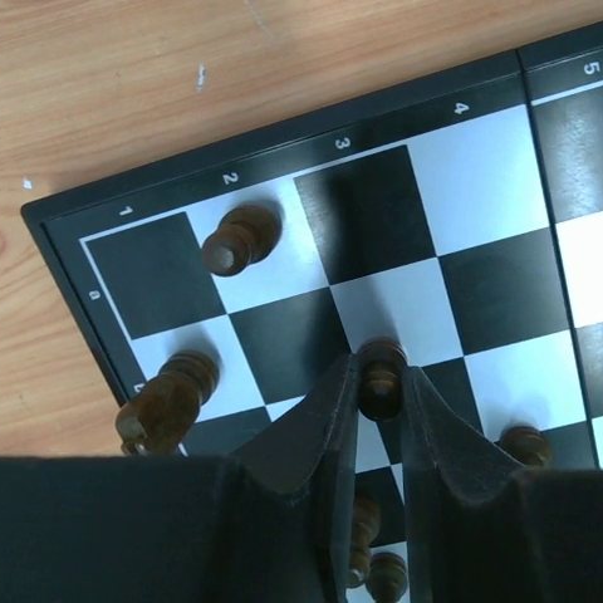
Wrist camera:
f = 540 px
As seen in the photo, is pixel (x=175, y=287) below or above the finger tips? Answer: Above
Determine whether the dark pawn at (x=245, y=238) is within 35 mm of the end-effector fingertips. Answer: No
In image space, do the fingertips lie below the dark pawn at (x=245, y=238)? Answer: Yes
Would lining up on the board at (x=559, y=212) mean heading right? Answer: Yes
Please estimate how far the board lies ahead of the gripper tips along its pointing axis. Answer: About 32 mm
